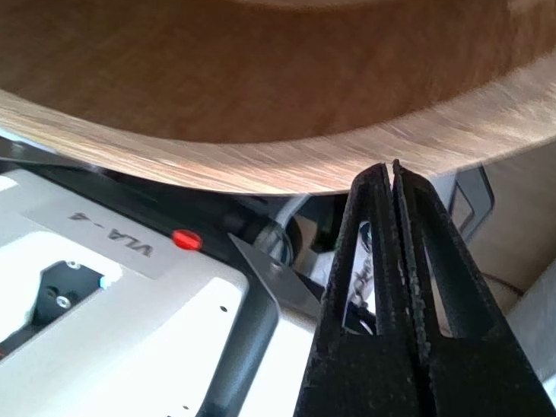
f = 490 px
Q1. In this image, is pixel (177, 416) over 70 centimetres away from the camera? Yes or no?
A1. No.

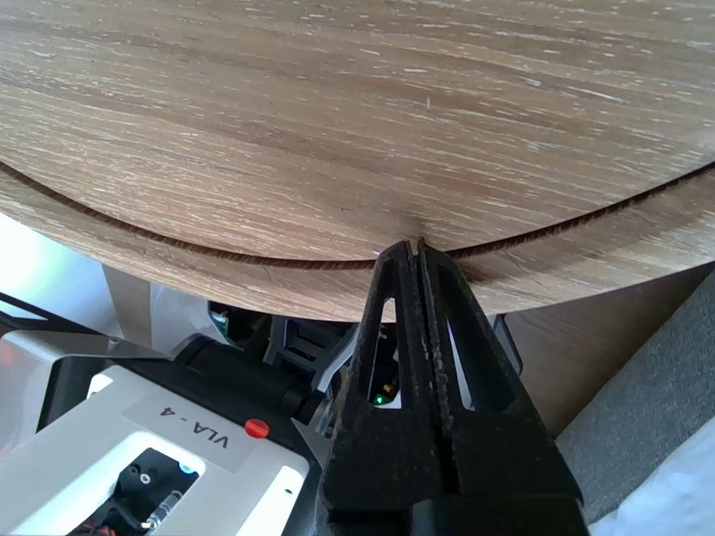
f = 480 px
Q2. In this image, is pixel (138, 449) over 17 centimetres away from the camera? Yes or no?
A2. Yes.

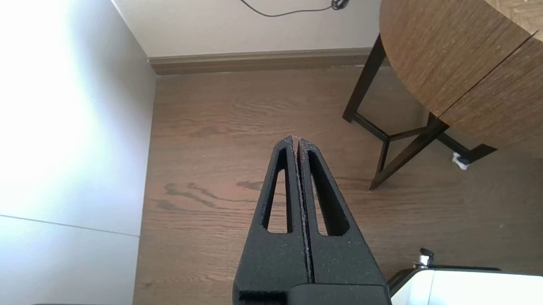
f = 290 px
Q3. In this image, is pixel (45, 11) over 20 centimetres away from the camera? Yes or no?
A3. Yes.

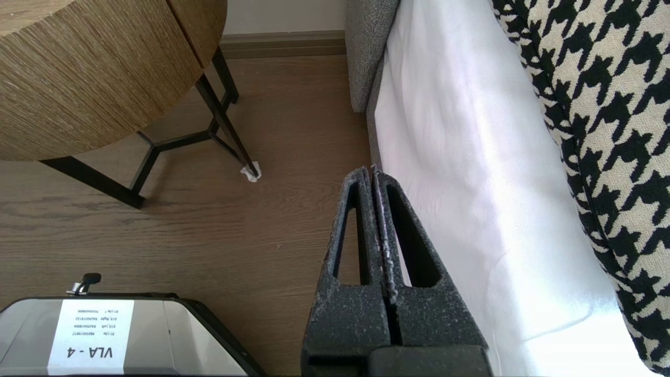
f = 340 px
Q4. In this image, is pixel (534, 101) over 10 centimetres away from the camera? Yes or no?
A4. Yes.

